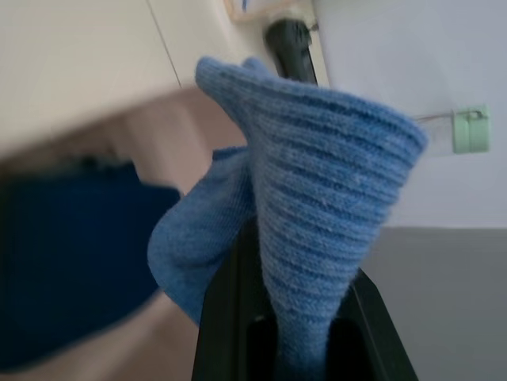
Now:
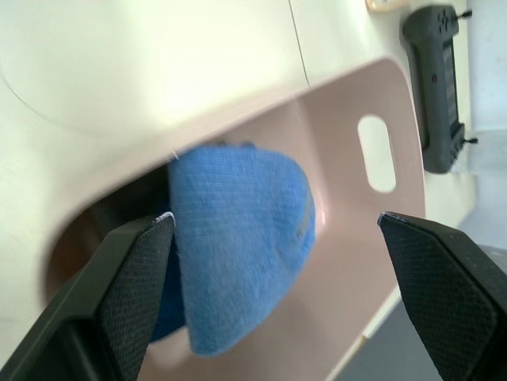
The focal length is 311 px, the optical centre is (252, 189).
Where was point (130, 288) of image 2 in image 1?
on the gripper
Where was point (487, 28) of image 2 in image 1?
[338, 38]
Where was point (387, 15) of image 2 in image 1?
[253, 20]
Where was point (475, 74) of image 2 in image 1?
[336, 77]
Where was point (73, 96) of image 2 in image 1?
out of view
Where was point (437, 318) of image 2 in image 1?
on the gripper
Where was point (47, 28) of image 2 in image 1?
out of view
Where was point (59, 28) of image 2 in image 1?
out of view
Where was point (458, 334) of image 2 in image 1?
on the gripper
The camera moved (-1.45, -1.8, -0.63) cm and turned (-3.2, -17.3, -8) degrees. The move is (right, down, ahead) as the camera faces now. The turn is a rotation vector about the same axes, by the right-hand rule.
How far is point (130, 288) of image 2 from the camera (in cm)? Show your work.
Match in image 1: it moves with the camera, so can't triangulate
Estimated depth: about 6.7 cm
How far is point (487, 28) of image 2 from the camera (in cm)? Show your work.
Match in image 1: (338, 38)
Lens distortion: too large to triangulate
Estimated depth: about 48.2 cm
